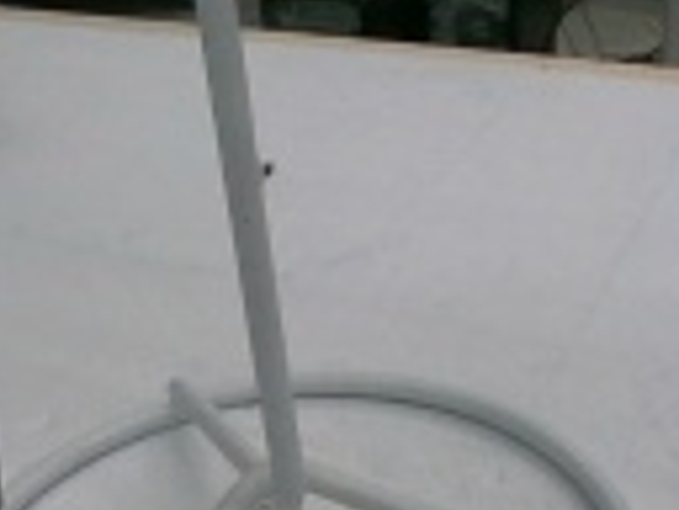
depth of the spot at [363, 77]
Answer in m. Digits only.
0.490
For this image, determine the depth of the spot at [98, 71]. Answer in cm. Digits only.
52.0
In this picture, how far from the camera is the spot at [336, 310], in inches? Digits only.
12.4
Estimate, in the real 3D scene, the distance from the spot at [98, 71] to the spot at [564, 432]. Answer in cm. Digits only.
32.7
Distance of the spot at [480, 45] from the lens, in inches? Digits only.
72.9
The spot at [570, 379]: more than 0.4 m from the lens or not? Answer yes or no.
no
